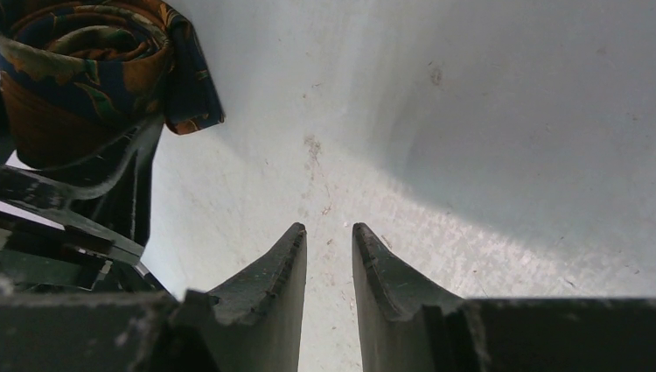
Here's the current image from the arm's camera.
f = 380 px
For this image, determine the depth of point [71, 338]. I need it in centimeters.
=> About 3.3cm.
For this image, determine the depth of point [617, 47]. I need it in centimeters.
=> About 9.6cm.
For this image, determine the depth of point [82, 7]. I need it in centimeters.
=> About 19.0cm.
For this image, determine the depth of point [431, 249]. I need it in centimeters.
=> About 15.8cm.
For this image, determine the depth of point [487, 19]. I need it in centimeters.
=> About 11.2cm.
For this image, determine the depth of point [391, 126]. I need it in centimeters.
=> About 14.8cm.
